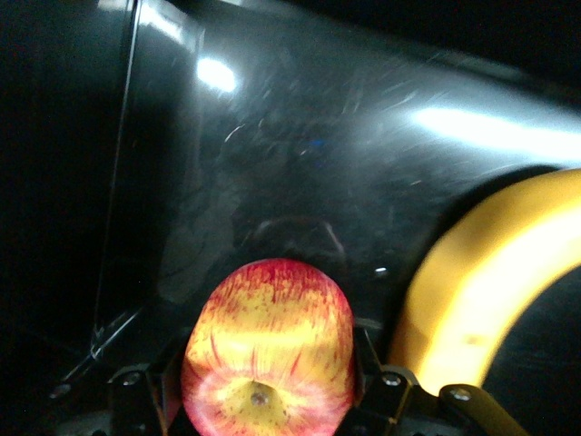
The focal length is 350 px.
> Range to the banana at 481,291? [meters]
0.141 meters
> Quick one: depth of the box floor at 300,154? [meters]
0.172 meters
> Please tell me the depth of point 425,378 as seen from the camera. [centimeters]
15.3 centimeters
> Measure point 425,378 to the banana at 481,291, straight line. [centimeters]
4.6 centimeters
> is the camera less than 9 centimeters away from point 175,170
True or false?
False
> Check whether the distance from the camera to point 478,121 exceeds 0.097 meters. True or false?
True
